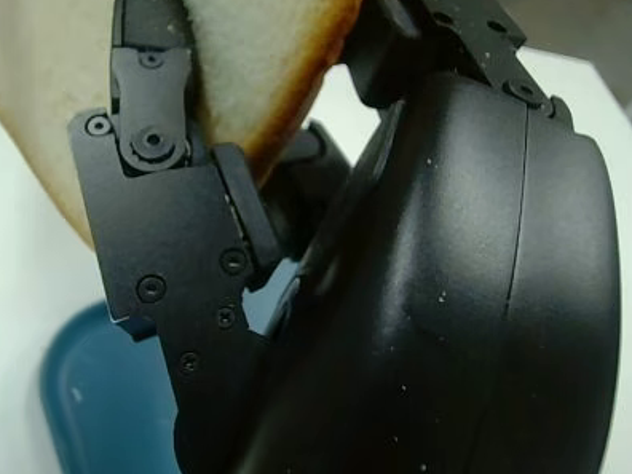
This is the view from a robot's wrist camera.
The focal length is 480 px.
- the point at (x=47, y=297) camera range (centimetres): 23.1
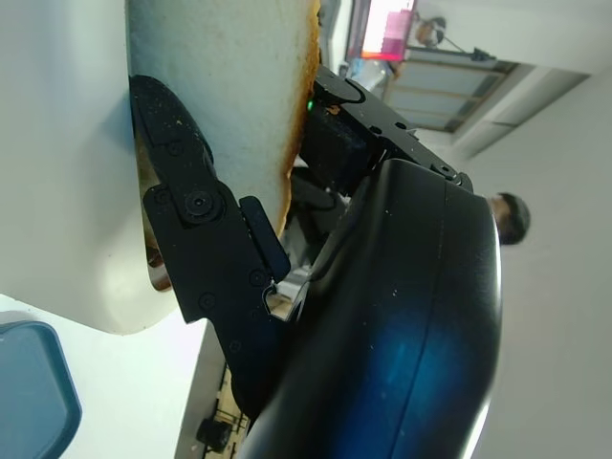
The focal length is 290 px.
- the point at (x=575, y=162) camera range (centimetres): 246.3
